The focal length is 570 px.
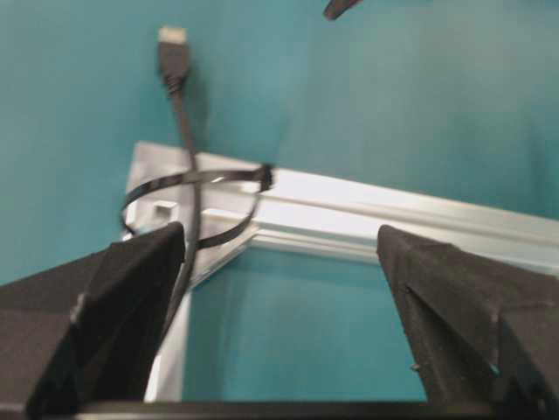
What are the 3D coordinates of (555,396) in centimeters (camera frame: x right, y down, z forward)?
(3.3, 2.1, 6.7)

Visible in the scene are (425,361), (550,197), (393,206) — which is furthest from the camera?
(550,197)

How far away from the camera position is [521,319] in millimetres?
80

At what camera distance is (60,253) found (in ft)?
0.80

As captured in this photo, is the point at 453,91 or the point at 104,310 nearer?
the point at 104,310

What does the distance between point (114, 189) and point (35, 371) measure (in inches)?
8.11

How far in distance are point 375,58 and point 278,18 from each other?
0.220 ft

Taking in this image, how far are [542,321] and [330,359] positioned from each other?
0.19 meters

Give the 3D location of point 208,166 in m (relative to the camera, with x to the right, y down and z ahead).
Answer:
(-0.030, -0.023, 0.252)

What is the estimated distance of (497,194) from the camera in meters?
0.35

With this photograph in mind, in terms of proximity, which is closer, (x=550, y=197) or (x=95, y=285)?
(x=95, y=285)

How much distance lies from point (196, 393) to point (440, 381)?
0.14 m

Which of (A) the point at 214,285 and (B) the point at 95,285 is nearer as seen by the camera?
(B) the point at 95,285

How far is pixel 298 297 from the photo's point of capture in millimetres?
272

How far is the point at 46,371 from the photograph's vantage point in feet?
0.22

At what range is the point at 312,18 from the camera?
36.1 cm

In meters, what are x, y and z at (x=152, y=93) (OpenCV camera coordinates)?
(-0.065, -0.065, 0.296)

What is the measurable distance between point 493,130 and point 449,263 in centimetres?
29.3

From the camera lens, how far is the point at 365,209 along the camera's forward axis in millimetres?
273

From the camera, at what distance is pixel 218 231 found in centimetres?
24.6

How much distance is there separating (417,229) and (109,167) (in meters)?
0.15

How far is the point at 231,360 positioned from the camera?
0.25 meters

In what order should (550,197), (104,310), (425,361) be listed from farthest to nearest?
(550,197) > (425,361) > (104,310)
